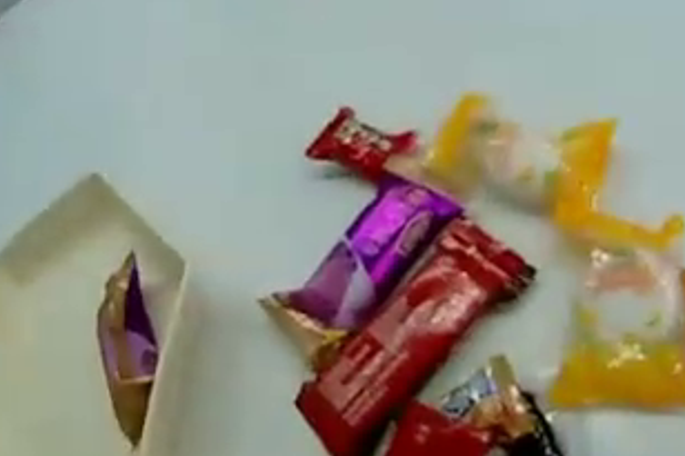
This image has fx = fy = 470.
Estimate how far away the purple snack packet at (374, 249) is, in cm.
17.2
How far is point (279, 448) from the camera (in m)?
0.163
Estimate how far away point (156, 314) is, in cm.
19.3
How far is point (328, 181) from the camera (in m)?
0.204
